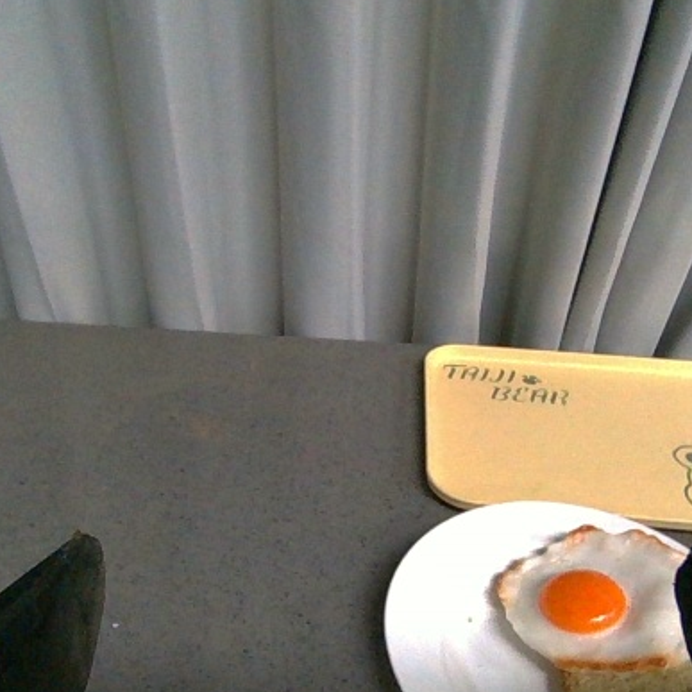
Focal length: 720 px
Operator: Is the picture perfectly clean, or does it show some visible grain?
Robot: The picture shows some visible grain.
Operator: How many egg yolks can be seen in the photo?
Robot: There is one egg yolk.
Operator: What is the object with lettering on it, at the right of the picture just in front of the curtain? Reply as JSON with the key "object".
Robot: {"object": "yellow tray"}
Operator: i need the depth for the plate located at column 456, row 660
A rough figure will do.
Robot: 375 mm
